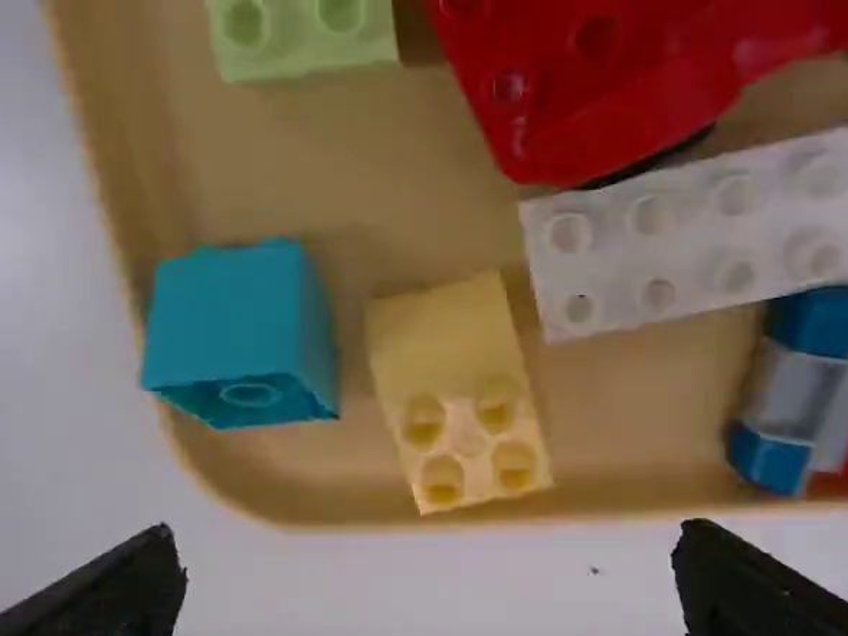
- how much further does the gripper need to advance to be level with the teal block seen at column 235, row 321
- Approximately 3.6 cm.
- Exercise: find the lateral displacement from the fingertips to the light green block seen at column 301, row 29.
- Close to 2.2 cm to the left.
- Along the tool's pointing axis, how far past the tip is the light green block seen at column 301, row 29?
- About 3.9 cm.
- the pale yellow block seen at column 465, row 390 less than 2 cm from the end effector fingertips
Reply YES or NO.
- NO
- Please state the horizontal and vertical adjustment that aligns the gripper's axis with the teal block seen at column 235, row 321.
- In the gripper frame, pointing the fingers straight at the teal block seen at column 235, row 321 calls for a shift of 4.0 cm to the left and 2.8 cm up.
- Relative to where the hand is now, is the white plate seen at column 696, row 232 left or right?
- For the white plate seen at column 696, row 232, it's right.
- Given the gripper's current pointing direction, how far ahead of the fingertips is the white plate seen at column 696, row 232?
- The white plate seen at column 696, row 232: 3.8 cm.
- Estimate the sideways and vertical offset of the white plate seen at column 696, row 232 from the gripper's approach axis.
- You'd move 5.2 cm to the right and 4.6 cm up.
